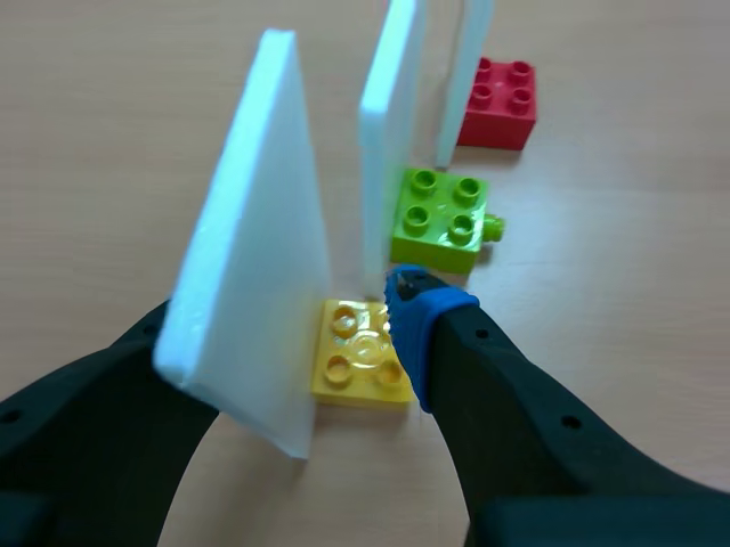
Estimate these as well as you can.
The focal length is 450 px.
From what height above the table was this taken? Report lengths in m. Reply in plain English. The lens's height over the table is 0.171 metres.
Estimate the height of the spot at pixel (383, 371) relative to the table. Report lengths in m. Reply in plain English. The spot at pixel (383, 371) is 0.016 metres above the table.
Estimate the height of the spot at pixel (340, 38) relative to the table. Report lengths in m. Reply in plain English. Measured up from the table, the spot at pixel (340, 38) is at 0.000 metres.
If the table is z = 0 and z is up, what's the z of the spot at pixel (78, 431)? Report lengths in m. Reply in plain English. Relative to the table, the height of the spot at pixel (78, 431) is 0.104 metres.
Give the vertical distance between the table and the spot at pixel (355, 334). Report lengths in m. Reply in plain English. Relative to the table, the height of the spot at pixel (355, 334) is 0.017 metres.
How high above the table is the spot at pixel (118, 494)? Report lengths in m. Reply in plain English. The spot at pixel (118, 494) is 0.091 metres above the table.
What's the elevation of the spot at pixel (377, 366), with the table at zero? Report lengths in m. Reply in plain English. Measured up from the table, the spot at pixel (377, 366) is at 0.017 metres.
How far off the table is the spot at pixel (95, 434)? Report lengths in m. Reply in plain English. The spot at pixel (95, 434) is 0.101 metres above the table.
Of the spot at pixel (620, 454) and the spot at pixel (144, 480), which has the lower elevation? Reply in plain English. The one that's lower is the spot at pixel (144, 480).
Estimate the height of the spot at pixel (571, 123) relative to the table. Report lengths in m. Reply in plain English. Measured up from the table, the spot at pixel (571, 123) is at 0.000 metres.
